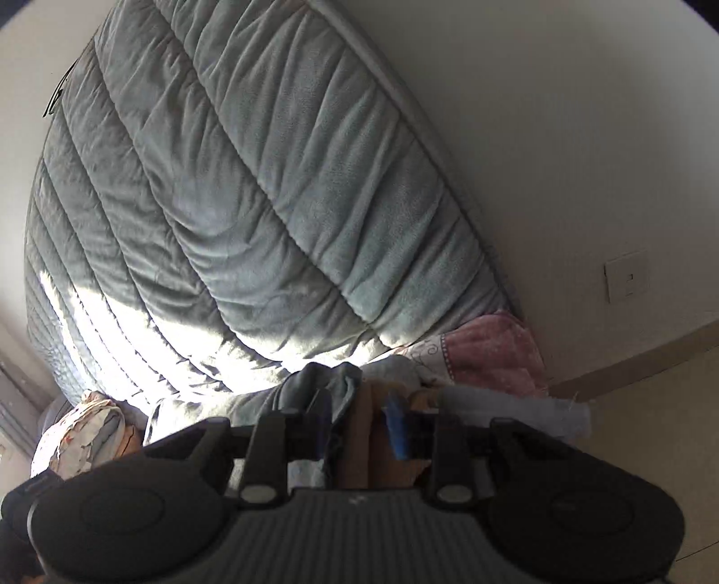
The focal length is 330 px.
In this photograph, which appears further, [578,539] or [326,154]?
[326,154]

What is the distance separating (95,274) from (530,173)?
24.93 inches

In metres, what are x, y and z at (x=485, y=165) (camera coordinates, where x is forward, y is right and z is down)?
(0.236, 0.101, -0.121)

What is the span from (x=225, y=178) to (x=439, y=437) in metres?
0.280

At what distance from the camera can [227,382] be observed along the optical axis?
414 mm

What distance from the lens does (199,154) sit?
0.263 metres

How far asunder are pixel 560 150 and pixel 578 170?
23 millimetres

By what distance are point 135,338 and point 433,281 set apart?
1.582ft

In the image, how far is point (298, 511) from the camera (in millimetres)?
51

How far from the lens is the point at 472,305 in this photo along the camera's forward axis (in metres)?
0.272

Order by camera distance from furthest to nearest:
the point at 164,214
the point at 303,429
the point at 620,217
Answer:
the point at 164,214 > the point at 620,217 > the point at 303,429

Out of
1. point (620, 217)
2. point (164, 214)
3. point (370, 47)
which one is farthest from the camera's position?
point (164, 214)

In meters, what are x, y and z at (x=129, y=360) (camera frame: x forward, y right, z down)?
(0.536, -0.443, 0.085)

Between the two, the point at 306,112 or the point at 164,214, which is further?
the point at 164,214

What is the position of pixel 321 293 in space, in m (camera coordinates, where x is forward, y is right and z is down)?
(0.297, -0.033, -0.021)

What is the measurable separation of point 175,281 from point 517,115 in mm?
386

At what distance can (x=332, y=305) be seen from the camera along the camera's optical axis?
0.987 feet

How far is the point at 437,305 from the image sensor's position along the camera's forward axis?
0.275m

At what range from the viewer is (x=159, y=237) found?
1.090ft

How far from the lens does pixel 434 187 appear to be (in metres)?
0.231

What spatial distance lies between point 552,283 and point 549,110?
15.5cm

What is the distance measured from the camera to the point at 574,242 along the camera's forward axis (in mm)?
245

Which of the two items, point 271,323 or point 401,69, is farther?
point 271,323
